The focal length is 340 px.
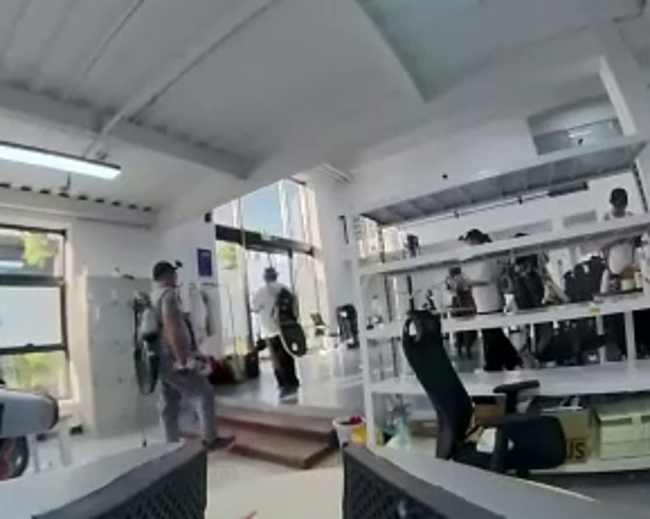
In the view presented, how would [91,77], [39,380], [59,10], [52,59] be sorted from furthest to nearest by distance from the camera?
[39,380] → [91,77] → [52,59] → [59,10]

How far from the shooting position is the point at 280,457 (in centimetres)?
241.3

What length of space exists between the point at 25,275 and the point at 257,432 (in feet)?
10.894

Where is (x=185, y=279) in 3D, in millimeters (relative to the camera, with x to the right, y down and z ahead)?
(-2108, 297, 4862)

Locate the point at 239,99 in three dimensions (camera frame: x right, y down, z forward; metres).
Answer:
(-0.641, -1.276, 2.512)

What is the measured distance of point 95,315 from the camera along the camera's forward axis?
3125mm

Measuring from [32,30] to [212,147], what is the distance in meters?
1.917

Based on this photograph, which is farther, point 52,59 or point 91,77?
point 91,77

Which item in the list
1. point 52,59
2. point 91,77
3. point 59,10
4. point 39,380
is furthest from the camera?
point 39,380

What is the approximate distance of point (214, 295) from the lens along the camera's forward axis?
16.485ft

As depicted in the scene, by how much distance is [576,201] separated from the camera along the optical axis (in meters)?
6.167

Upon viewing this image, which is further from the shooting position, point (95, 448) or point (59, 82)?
point (95, 448)

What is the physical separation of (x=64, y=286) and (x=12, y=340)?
0.927 m

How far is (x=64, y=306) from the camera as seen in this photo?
3.427 m

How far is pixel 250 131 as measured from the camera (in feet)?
9.829

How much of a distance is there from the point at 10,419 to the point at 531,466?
1757 mm

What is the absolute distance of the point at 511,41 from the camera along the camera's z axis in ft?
7.217

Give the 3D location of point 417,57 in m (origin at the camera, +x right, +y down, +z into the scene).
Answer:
(0.709, -1.479, 2.337)

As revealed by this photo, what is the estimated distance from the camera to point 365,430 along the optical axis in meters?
2.432

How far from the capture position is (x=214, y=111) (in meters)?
2.585

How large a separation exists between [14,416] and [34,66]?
100.38 inches

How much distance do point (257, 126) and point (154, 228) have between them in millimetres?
2482
